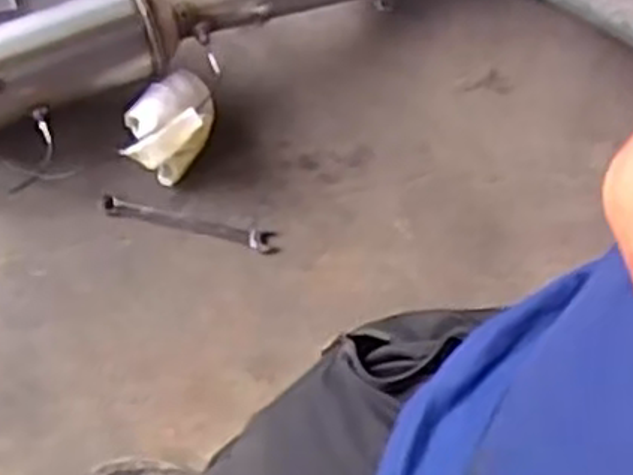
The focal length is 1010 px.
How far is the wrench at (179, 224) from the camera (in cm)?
151.4
